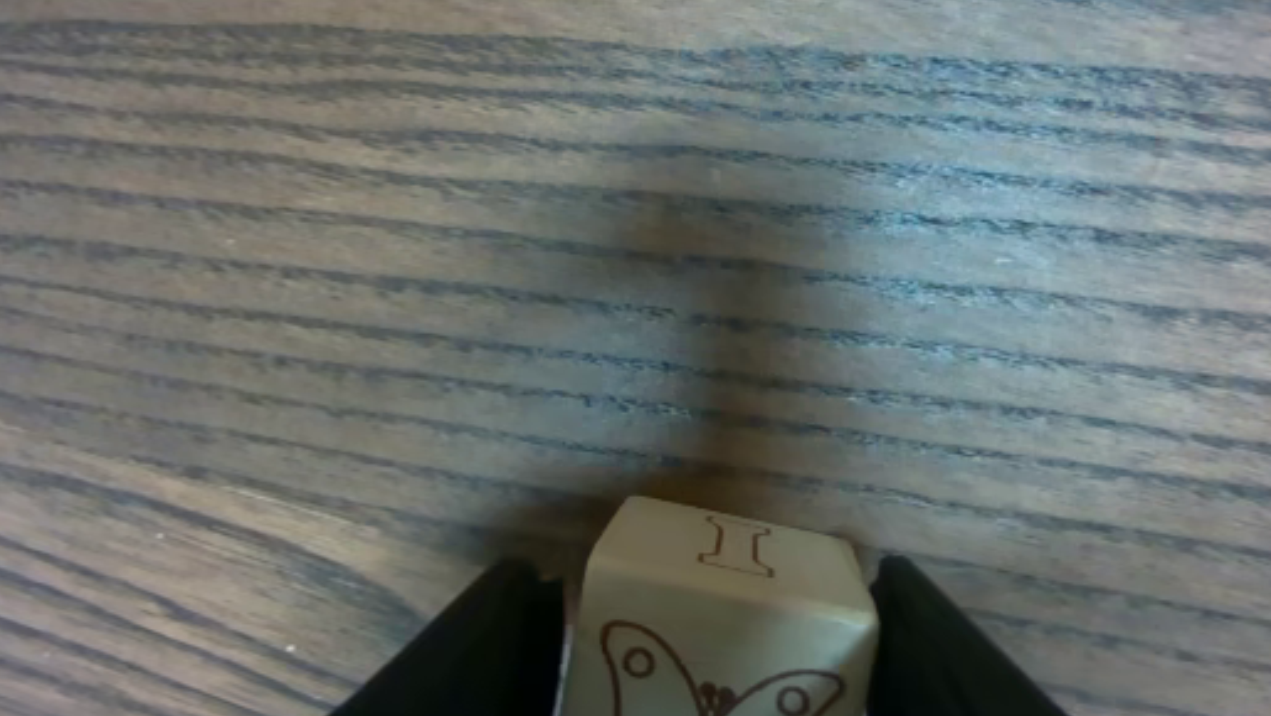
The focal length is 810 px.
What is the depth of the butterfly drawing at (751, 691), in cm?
8.1
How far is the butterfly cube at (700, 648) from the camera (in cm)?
8.0
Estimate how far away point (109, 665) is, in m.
0.12
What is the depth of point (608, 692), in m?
0.08
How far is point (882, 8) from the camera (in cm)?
10.8
